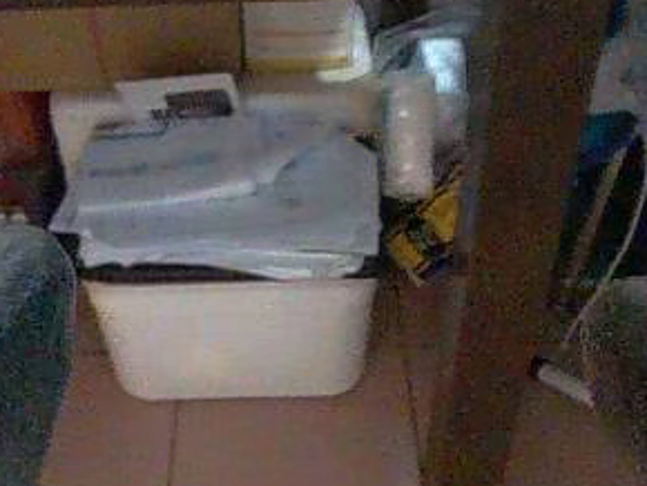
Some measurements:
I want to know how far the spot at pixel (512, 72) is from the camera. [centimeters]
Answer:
54.1 centimeters
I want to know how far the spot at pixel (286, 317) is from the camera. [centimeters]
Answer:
97.4 centimeters
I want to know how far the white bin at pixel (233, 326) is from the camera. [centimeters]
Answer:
98.7 centimeters
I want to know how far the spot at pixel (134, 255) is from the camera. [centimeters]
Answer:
91.1 centimeters
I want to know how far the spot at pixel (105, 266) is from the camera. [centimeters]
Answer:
93.1 centimeters
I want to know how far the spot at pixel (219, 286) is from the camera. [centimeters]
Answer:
93.8 centimeters
